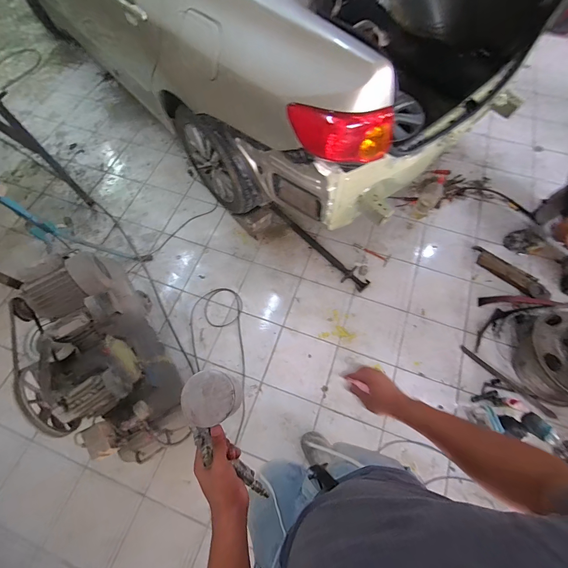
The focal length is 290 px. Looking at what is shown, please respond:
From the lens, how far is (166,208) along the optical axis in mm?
1964

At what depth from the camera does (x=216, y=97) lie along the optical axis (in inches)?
44.29

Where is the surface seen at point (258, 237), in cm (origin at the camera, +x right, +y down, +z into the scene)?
(-16.0, -29.3, 184.6)

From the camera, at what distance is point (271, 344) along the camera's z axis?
61.06 inches

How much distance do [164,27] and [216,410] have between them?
1.351 m

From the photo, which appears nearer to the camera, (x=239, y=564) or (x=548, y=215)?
(x=239, y=564)

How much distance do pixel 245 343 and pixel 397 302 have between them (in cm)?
88.7

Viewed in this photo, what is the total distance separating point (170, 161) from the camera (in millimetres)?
2128

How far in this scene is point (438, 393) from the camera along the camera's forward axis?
4.821ft

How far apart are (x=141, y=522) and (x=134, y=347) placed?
829mm

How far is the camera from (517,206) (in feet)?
6.595

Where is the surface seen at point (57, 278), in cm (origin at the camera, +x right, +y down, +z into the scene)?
(-81.3, -1.8, 104.1)

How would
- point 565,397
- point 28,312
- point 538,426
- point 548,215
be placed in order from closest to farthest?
point 28,312, point 538,426, point 565,397, point 548,215

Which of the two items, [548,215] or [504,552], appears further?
[548,215]

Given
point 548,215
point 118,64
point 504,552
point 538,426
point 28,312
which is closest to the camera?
point 504,552

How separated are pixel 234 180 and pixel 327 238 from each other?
69.4cm

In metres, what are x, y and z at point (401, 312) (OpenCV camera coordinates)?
(0.660, 0.159, 1.633)

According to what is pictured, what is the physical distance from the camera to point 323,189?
1.111m

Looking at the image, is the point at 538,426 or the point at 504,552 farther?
the point at 538,426

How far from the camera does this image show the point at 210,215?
1.950 m

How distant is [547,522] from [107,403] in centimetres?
94.6

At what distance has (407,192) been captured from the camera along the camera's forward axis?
2.104m

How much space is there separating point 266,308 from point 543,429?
1.339 metres
